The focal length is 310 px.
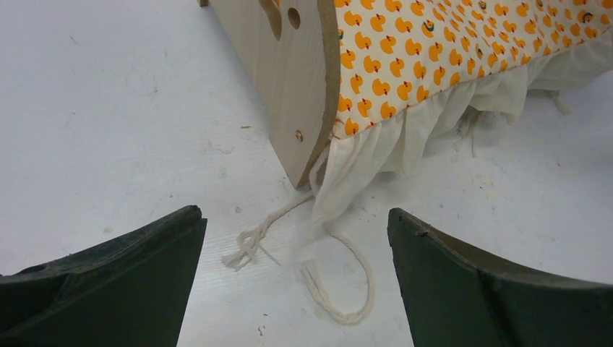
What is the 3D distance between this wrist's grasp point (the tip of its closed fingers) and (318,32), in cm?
12.0

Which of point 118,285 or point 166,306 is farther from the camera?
point 166,306

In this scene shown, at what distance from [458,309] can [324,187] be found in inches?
7.67

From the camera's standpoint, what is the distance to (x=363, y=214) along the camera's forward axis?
38.5cm

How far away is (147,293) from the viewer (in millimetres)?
97

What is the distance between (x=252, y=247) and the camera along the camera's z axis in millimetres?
347

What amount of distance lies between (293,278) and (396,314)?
123 mm

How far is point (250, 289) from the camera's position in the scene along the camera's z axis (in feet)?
1.088

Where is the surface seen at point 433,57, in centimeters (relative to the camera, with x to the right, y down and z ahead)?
(11.9, -11.1, 28.9)

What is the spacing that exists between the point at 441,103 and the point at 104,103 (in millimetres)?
392

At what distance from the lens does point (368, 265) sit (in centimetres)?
36.2

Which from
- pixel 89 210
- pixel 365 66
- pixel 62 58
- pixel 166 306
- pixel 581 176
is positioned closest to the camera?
pixel 166 306

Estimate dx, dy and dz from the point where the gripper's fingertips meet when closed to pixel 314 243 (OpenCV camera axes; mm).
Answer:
(16, 60, 212)

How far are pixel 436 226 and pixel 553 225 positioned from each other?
178 millimetres

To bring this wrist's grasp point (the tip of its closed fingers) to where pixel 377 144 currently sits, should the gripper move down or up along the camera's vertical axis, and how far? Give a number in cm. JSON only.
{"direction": "up", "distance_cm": 4.7}

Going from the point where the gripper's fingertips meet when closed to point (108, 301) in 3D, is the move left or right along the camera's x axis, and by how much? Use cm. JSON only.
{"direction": "left", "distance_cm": 4.5}

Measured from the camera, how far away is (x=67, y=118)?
1.201 feet

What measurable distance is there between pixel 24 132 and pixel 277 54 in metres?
0.311

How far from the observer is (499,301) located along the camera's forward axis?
0.062 metres

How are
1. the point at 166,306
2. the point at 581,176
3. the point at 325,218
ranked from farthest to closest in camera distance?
the point at 581,176 → the point at 325,218 → the point at 166,306

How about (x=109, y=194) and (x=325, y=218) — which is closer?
(x=325, y=218)

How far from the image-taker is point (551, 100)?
0.518 m

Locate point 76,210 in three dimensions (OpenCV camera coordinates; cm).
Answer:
(-24.4, 3.6, 33.0)

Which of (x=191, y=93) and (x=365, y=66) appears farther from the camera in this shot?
(x=191, y=93)

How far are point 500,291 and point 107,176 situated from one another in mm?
389

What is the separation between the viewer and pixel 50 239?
316mm

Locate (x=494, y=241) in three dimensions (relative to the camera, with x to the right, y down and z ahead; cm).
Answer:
(24.5, 8.3, 40.1)
